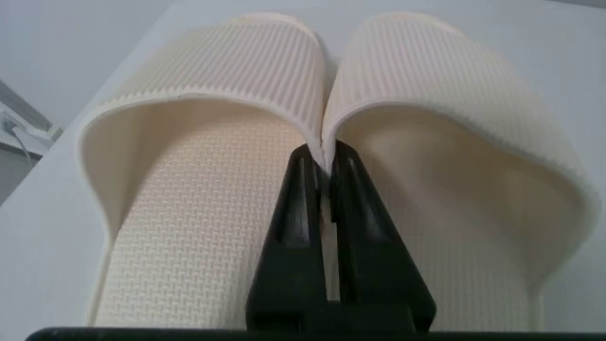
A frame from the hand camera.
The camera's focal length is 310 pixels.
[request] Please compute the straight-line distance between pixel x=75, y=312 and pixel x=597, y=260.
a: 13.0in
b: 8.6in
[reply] b
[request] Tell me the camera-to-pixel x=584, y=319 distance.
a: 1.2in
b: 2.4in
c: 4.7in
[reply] c
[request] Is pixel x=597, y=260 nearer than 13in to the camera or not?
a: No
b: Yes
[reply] b
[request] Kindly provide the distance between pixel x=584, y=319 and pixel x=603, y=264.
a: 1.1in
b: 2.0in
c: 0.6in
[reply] a
